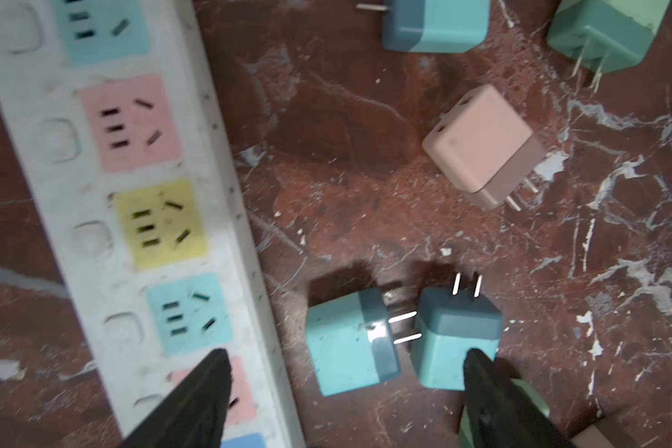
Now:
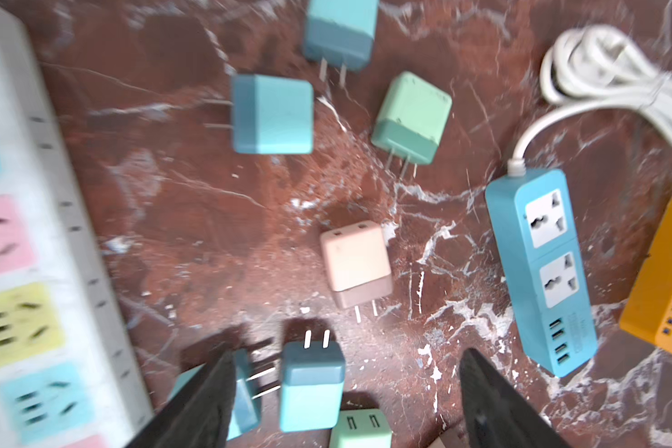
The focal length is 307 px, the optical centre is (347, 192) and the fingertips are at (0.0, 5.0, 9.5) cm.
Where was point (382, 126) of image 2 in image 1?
[577, 11]
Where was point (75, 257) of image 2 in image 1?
[216, 157]
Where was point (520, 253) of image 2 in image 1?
out of view
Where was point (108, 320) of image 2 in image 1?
[244, 236]
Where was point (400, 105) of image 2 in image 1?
out of view
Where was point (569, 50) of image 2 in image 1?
out of view
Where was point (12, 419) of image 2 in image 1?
[158, 327]
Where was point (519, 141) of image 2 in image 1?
out of view
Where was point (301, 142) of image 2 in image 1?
[475, 28]
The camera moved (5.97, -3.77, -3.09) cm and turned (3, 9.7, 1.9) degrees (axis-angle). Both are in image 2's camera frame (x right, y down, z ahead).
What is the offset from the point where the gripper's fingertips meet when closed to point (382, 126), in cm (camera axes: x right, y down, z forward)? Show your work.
Match in image 1: (577, 11)
Lens distortion: small
Without the rotation = (577, 11) rotated by (-3, -9.7, -1.9) degrees = (495, 43)
Shift in x = 495 - 382 = 113 px
Pixels from centre = 495 - 347 = 148 px
Depth = (focal length · move right - pixels from centre · move ahead) / shift = (307 · 5.97 - 148 · (-3.09)) / 113 = (1832.79 - (-457.32)) / 113 = 2290.11 / 113 = 20.3 cm
Right of the camera ≈ 2.3 cm
Down from the camera ≈ -4.1 cm
Offset = (right, down, depth) - fingertips = (2.3, -4.1, 20.3) - (0.0, 5.0, 9.5) = (2.3, -9.1, 10.8) cm
Between the fingers? no
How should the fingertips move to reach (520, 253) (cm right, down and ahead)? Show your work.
Match in image 1: out of view, so can't triangulate
Depth by eye ≈ 23.8 cm
Right of the camera ≈ 13.5 cm
Down from the camera ≈ 4.5 cm
Offset = (right, down, depth) - fingertips = (13.5, 4.5, 23.8) - (0.0, 5.0, 9.5) = (13.5, -0.5, 14.3) cm
Between the fingers? no
